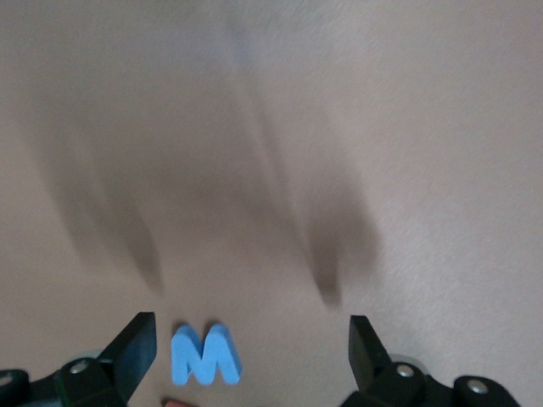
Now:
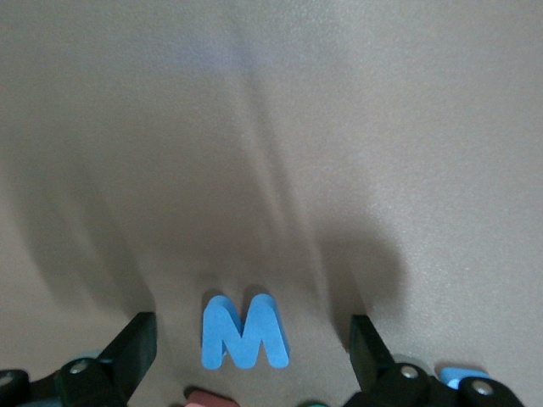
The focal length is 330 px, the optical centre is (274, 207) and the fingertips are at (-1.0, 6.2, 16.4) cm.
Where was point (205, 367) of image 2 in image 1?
[175, 384]
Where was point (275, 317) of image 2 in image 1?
[227, 343]
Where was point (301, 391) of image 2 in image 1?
[253, 401]
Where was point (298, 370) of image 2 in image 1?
[248, 384]
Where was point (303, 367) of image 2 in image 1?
[253, 382]
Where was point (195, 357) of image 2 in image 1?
[168, 374]
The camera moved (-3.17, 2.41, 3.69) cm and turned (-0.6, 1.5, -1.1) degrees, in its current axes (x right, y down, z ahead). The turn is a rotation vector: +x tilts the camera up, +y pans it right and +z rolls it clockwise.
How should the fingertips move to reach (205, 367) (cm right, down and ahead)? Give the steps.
Match in image 1: (175, 384)
Lens distortion: small
Corrected for the turn = (175, 384) rotated by (0.6, -1.5, 1.1) degrees = (163, 379)
Disparity in x = 163 - 205 = -42 px
Pixels from centre = 163 - 274 = -111 px
Depth = (focal length * move right - pixels from centre * move ahead) / disparity = (330 * (-3.17) - (-111) * 3.69) / (-42) = (-1046.1 - (-409.59)) / (-42) = -636.51 / (-42) = 15.2 cm
Right of the camera = (x - centre x) * depth / focal length = (205 - 274) * 15.2 / 330 = -3.2 cm
Down from the camera = (y - centre y) * depth / focal length = (367 - 207) * 15.2 / 330 = 7.4 cm
From the fingertips = (right, down, depth) - fingertips = (-3.2, 7.4, 15.2) - (-1.0, 6.2, 16.4) = (-2.2, 1.2, -1.2) cm
If I closed now, would that point be between the fingertips? maybe
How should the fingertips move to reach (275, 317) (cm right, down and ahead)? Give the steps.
Match in image 1: (227, 343)
Lens distortion: small
Corrected for the turn = (227, 343) rotated by (0.6, -1.5, 1.1) degrees = (216, 339)
Disparity in x = 216 - 275 = -59 px
Pixels from centre = 216 - 274 = -58 px
Depth = (focal length * move right - pixels from centre * move ahead) / disparity = (330 * (-3.17) - (-58) * 3.69) / (-59) = (-1046.1 - (-214.02)) / (-59) = -832.08 / (-59) = 14.1 cm
Right of the camera = (x - centre x) * depth / focal length = (275 - 274) * 14.1 / 330 = 0.0 cm
Down from the camera = (y - centre y) * depth / focal length = (317 - 207) * 14.1 / 330 = 4.7 cm
From the fingertips = (right, down, depth) - fingertips = (0.0, 4.7, 14.1) - (-1.0, 6.2, 16.4) = (1.0, -1.5, -2.3) cm
If I closed now, would that point be between the fingertips? maybe
